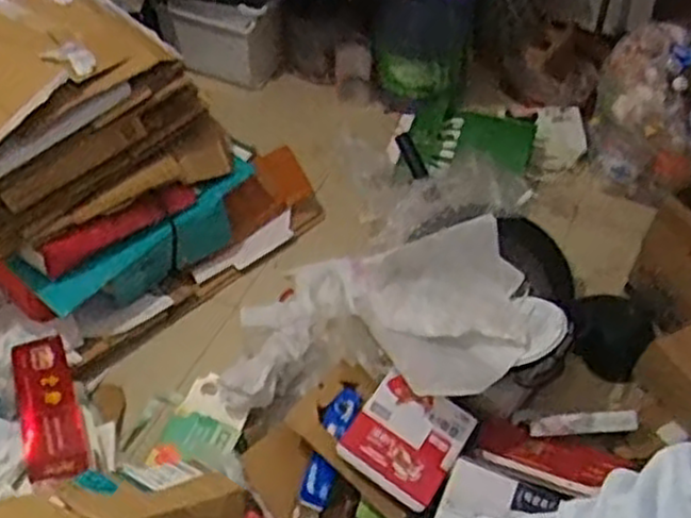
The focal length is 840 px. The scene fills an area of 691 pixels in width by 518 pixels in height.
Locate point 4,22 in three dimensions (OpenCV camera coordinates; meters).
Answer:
(-0.567, -0.394, 1.406)

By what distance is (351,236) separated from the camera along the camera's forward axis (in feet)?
5.84

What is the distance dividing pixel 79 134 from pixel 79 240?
0.19 metres

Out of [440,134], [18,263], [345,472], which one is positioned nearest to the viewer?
[345,472]

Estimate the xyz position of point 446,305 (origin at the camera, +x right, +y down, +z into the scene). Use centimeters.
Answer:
(17.1, 7.9, 141.1)

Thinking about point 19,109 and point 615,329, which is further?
point 615,329

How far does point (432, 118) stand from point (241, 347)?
2.437ft

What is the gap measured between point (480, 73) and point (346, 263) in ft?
2.13

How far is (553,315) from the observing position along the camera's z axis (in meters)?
1.43

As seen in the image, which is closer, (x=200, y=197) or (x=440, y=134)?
(x=200, y=197)

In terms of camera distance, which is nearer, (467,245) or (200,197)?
(467,245)

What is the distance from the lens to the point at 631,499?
0.31 m

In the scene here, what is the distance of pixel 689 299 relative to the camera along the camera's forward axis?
4.965 ft

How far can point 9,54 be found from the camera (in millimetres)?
1366

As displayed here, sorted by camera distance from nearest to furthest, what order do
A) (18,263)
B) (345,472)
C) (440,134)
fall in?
(345,472) → (18,263) → (440,134)

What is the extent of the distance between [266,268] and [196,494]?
88.1 centimetres

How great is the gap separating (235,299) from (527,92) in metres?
0.91

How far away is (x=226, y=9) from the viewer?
1.91 meters

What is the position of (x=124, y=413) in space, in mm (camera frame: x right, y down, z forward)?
(-403, 281, 1544)

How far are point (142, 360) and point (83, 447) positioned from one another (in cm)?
26.8

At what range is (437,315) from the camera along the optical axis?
4.608 feet

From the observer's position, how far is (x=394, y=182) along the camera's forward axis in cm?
184.6

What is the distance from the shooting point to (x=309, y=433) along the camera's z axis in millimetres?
1353
